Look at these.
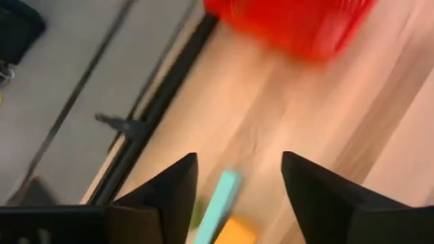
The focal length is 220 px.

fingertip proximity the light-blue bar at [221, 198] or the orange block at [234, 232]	the light-blue bar
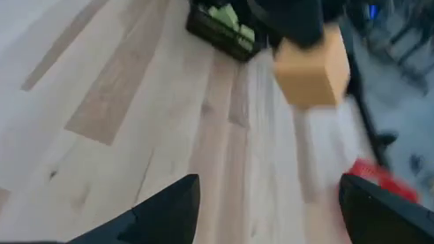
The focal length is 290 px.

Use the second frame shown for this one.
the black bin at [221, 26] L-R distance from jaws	left 0.05 meters
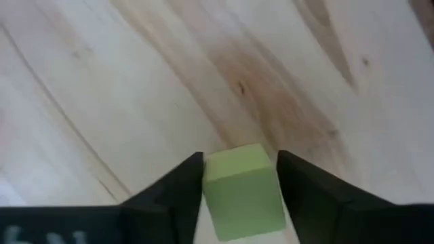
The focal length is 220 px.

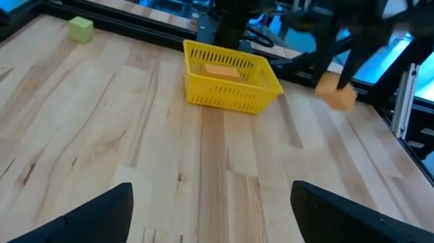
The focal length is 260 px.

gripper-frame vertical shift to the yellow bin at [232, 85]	up 0.01 meters
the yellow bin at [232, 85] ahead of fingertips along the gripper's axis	0.30 meters
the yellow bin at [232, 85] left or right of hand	right
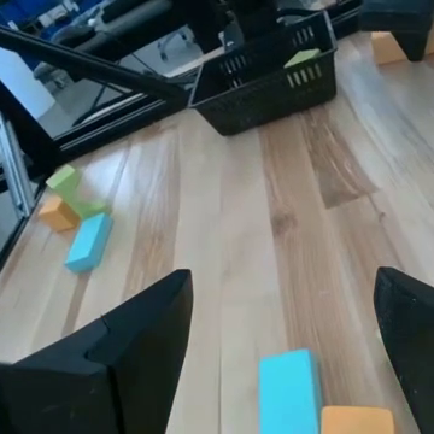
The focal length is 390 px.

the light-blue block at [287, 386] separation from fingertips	0.11 meters
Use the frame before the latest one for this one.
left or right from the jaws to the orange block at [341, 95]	right
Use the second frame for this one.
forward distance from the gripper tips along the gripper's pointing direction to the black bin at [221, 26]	0.42 meters
